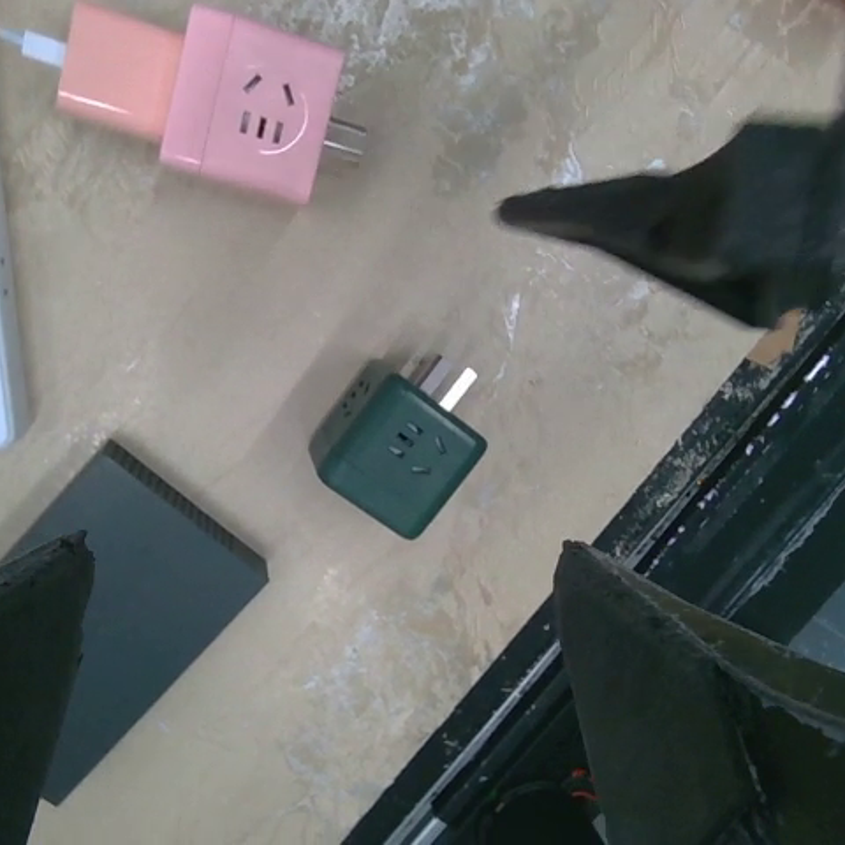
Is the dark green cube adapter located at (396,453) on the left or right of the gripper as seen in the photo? Right
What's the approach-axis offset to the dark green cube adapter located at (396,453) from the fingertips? 5.1 inches
